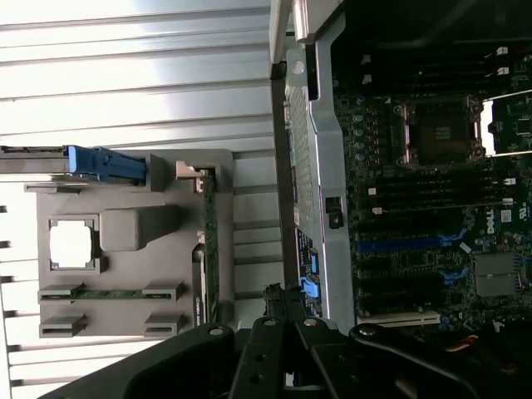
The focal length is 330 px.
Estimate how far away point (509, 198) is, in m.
0.34
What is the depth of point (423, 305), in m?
0.35
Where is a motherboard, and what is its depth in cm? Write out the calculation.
Position in the image: (438, 199)
Endpoints: (431, 53), (440, 331)
Size in the image = √((440 - 431)² + (331 - 53)²) = 278 px
Real size ≈ 29.9 cm
Depth = focal length × real size / size in the image = 330 × 29.9 / 278 = 35.5 cm
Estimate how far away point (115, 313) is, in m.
0.36
